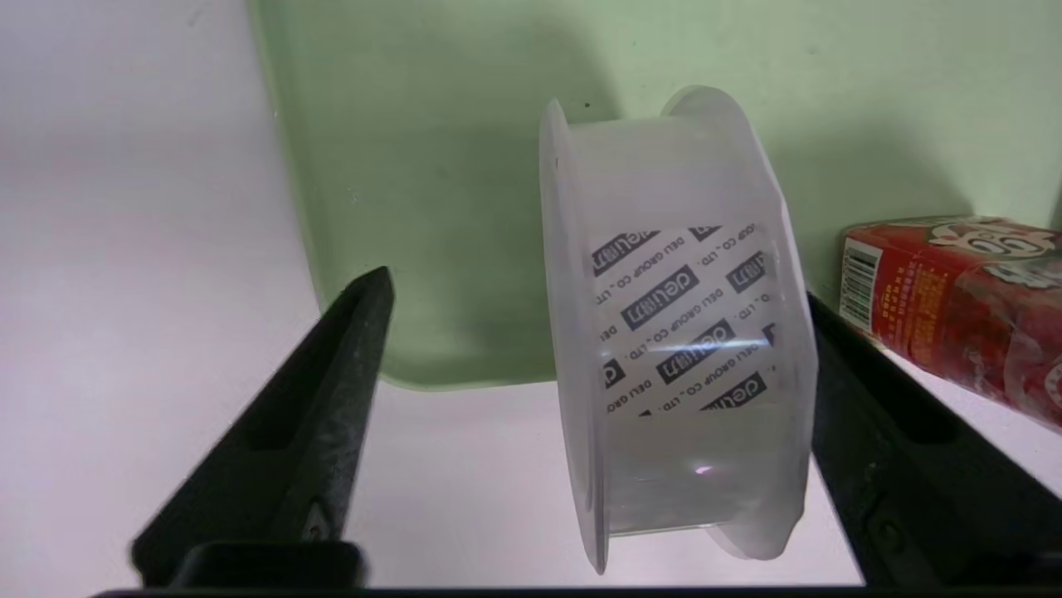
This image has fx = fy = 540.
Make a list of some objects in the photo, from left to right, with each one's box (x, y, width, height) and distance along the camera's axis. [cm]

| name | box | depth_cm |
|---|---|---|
| green tray | [250, 0, 812, 389] | 16.1 |
| red snack package | [840, 216, 222, 214] | 12.9 |

